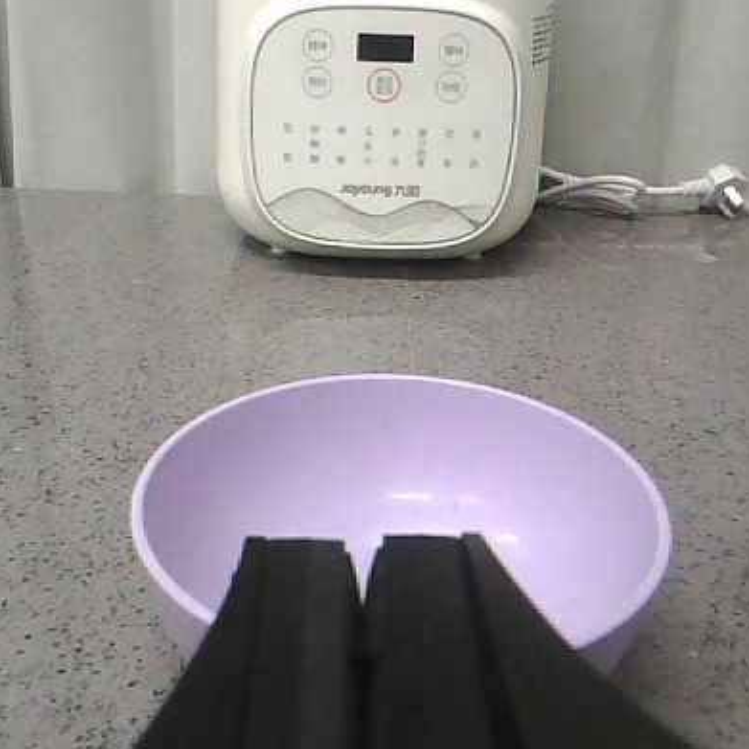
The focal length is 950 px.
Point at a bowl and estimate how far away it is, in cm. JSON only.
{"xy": [359, 458], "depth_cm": 29.7}
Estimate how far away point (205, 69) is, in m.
0.70
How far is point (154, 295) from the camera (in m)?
0.53
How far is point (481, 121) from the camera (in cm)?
52.6
